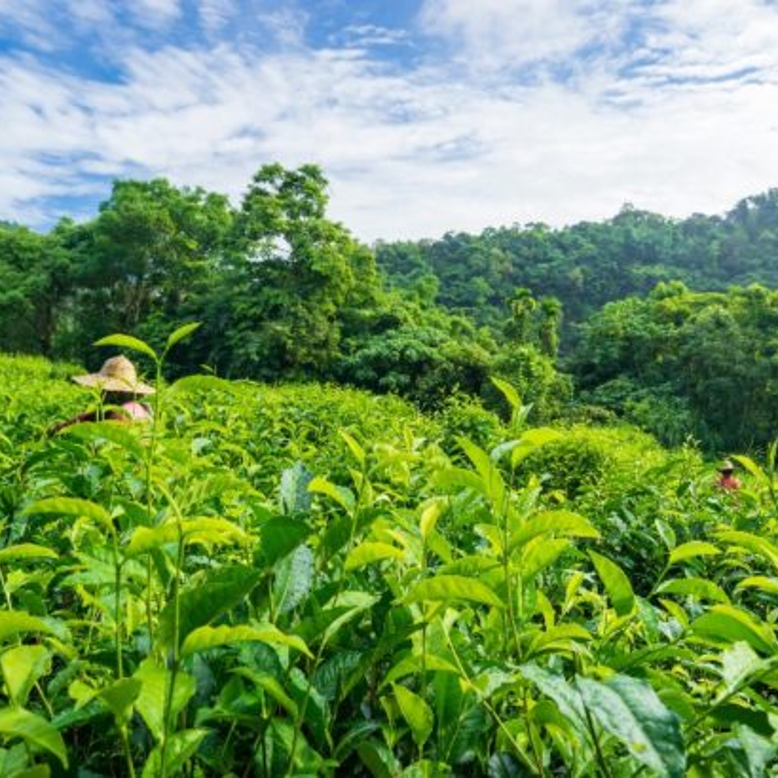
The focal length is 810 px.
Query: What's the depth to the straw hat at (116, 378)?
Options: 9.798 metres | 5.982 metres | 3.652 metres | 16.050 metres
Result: 3.652 metres
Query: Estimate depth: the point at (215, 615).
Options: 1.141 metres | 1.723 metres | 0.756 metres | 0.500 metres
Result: 1.141 metres
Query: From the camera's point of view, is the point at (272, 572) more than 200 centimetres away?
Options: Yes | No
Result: No
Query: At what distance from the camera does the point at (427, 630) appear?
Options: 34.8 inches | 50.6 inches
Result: 50.6 inches
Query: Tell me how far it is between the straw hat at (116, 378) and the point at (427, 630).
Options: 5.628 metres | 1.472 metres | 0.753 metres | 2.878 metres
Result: 2.878 metres
